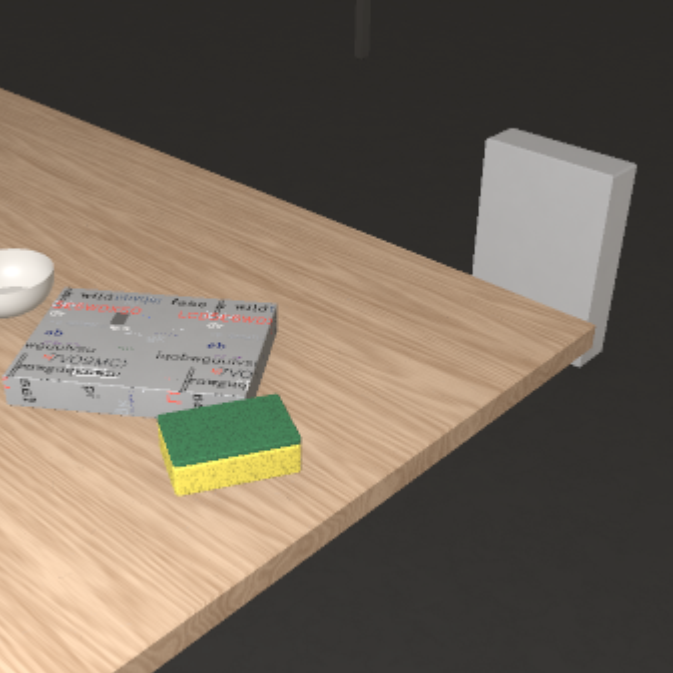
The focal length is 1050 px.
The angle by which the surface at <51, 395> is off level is 90 degrees.
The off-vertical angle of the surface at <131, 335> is 90 degrees.
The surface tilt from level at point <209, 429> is 0 degrees.
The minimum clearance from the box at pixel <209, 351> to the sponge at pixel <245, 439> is 0.7 centimetres.
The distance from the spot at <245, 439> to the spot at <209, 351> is 14.3 centimetres.
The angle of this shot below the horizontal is 31 degrees.
